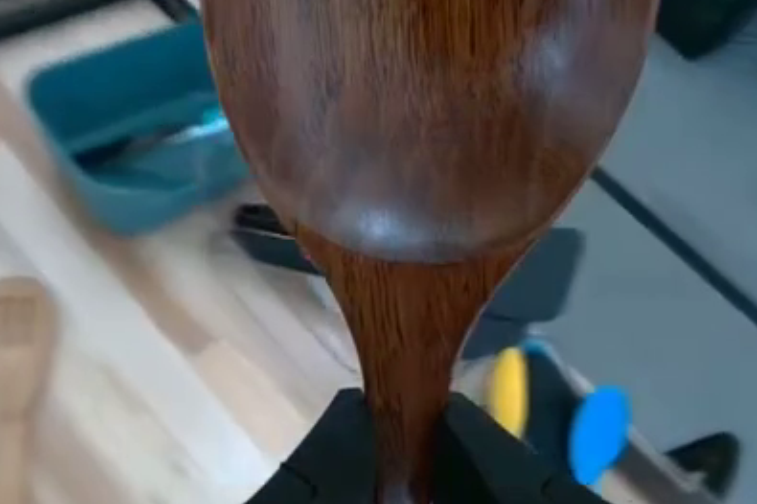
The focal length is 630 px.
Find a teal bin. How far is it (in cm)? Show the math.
Pixel: (125, 108)
Opposite edges: (109, 48), (165, 221)
Size in pixels = √((165 - 109)² + (221 - 48)²) = 182 px
Physical size ≈ 15.5 cm
Depth = focal length · physical size / size in pixels = 630 · 15.5 / 182 = 53.7 cm
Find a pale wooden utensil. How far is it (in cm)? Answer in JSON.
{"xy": [16, 311], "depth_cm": 47.9}
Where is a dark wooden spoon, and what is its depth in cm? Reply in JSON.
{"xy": [428, 79], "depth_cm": 7.6}
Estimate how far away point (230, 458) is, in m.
0.465
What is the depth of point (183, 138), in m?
0.538
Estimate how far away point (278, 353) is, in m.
0.514
